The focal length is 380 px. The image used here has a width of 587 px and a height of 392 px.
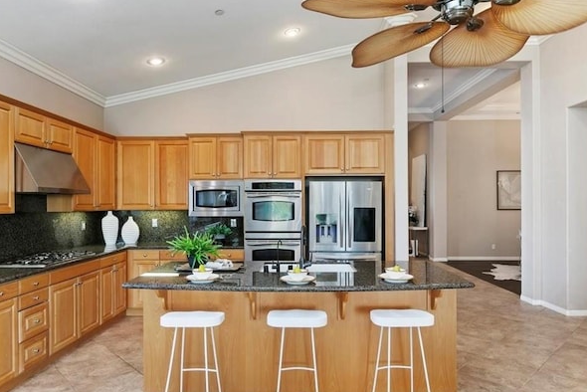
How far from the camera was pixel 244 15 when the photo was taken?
12.7 feet

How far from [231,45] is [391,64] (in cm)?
204

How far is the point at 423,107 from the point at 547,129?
150 inches

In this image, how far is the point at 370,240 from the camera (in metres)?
4.63

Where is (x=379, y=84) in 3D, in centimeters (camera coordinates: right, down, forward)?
(121, -157, 532)

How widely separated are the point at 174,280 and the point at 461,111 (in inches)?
267

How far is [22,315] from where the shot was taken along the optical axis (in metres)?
2.89

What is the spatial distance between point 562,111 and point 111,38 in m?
5.25

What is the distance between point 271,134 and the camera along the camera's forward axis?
15.7 ft

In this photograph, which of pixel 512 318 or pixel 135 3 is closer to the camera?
pixel 135 3

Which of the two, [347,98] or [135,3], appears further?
[347,98]

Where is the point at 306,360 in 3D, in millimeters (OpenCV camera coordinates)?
(100, 1229, 2790)

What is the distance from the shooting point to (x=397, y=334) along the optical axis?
2.77m

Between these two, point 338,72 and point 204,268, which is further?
point 338,72

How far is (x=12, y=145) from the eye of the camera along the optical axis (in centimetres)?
320

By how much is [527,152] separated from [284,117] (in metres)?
3.39

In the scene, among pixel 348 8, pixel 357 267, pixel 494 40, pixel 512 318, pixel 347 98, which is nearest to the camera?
pixel 348 8

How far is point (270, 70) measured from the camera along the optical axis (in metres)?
5.40

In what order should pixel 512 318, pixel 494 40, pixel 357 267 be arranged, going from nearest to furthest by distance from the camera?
pixel 494 40, pixel 357 267, pixel 512 318

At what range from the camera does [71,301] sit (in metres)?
3.52

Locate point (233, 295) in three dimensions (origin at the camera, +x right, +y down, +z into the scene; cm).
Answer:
(-45, 75, 280)

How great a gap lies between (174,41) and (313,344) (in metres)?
3.44

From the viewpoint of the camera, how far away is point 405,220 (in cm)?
461
